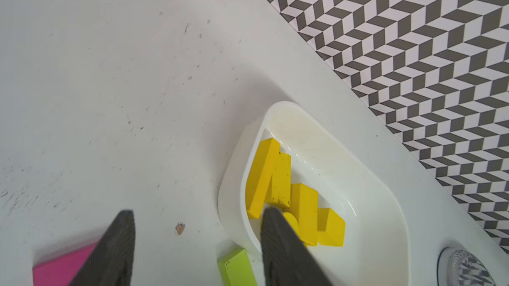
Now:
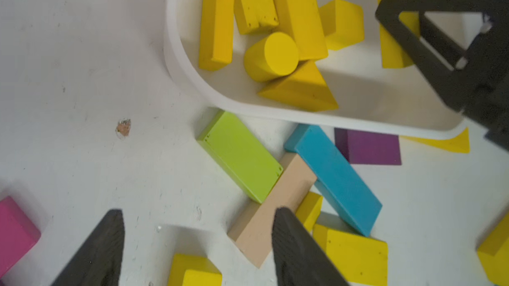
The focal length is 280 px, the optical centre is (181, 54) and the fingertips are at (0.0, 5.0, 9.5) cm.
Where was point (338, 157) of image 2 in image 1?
out of view
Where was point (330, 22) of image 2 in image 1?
[323, 223]
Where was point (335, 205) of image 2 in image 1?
out of view
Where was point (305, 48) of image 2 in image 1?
[303, 232]
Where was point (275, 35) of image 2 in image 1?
[287, 214]
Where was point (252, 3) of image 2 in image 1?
[277, 185]
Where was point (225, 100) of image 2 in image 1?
[255, 239]
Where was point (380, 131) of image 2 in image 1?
out of view
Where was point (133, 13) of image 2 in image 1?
[209, 156]
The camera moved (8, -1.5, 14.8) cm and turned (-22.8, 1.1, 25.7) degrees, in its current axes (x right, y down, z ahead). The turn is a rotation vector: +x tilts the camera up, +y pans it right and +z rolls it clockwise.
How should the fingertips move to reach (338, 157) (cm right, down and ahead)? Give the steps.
In image 1: out of view, so can't triangulate
Depth ≈ 23.1 cm
Right of the camera ≈ 12.8 cm
Down from the camera ≈ 7.8 cm
Offset = (right, down, depth) - fingertips = (12.8, 7.8, 23.1) - (0.0, 5.0, 9.5) = (12.8, 2.8, 13.6) cm
Is that point where the fingertips would close? no
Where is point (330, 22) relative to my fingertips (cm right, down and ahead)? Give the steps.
In image 1: (323, 223)
Lens distortion: small, but non-square pixels can throw off triangulation
Depth ≈ 23.7 cm
Right of the camera ≈ 12.5 cm
Down from the camera ≈ -2.6 cm
Offset = (right, down, depth) - fingertips = (12.5, -2.6, 23.7) - (0.0, 5.0, 9.5) = (12.5, -7.6, 14.2) cm
Is that point where the fingertips would close? no
